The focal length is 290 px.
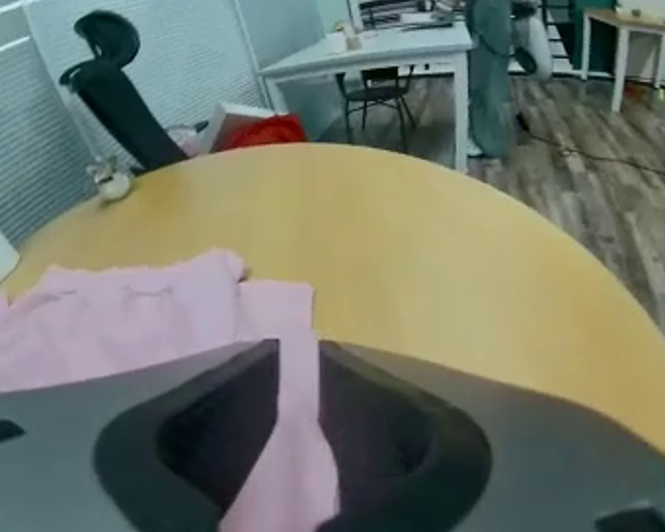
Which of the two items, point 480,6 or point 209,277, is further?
point 480,6

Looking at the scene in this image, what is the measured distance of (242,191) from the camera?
392 millimetres

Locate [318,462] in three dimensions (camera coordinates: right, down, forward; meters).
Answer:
(-0.005, 0.111, 0.158)

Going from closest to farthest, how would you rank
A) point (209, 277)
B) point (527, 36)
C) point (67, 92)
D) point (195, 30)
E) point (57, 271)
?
1. point (209, 277)
2. point (57, 271)
3. point (67, 92)
4. point (195, 30)
5. point (527, 36)

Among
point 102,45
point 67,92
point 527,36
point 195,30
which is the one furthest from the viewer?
point 527,36

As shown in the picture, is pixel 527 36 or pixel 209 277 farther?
pixel 527 36

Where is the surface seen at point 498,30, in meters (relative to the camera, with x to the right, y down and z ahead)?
(0.876, -1.111, 1.081)

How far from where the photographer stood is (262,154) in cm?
47.5

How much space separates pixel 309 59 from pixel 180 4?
2.238ft

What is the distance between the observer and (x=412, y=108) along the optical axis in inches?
90.92

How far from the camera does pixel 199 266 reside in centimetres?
26.0

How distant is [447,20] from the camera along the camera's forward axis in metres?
1.249

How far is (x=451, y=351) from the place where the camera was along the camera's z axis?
0.191 m

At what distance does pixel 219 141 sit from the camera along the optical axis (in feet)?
2.576

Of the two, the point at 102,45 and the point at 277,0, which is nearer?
the point at 102,45

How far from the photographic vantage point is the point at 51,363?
204 millimetres

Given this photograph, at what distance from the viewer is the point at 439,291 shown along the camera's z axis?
225mm

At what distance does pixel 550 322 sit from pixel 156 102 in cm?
139.7

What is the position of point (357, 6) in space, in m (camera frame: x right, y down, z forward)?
(0.365, -2.817, 2.463)

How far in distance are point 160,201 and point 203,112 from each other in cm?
107.9

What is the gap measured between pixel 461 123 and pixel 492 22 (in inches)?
24.40

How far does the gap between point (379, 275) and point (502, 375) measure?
116 millimetres

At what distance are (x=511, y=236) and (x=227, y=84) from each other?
1572mm
